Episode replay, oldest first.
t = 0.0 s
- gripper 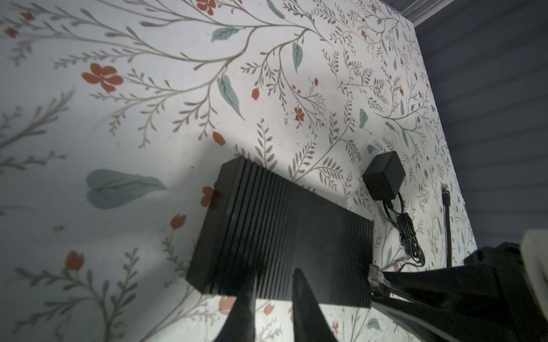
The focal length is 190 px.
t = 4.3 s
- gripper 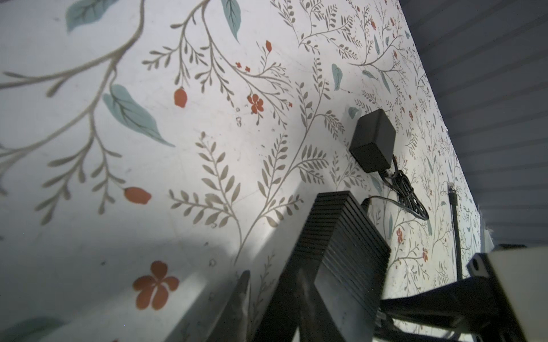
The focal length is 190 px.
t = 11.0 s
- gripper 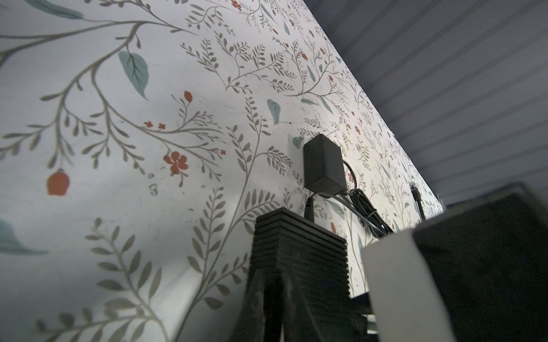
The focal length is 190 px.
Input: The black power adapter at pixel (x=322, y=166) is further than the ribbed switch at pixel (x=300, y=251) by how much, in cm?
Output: 6.0 cm.
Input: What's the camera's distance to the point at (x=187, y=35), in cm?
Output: 16.1 cm.
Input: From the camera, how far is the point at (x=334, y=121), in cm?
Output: 29.4 cm.
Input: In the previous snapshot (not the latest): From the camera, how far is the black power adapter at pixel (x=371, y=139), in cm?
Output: 17.6 cm.
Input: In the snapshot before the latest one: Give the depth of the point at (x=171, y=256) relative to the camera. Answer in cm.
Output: 8.6 cm.
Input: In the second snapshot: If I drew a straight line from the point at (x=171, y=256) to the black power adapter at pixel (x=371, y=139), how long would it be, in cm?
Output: 17.4 cm.
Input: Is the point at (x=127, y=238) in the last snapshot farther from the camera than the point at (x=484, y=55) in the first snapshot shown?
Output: No.
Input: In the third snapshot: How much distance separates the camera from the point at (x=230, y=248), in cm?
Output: 11.5 cm.
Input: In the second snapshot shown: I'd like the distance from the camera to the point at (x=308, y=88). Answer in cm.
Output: 16.9 cm.
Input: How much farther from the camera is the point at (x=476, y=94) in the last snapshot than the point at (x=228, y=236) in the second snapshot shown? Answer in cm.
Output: 34.0 cm.
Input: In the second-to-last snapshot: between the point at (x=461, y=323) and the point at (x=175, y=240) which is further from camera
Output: The point at (x=461, y=323).
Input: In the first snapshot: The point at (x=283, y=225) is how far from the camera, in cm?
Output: 11.6 cm.
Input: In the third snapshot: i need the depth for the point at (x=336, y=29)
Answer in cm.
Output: 49.5 cm.
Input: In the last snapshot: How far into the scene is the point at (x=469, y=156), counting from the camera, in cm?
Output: 51.2 cm.
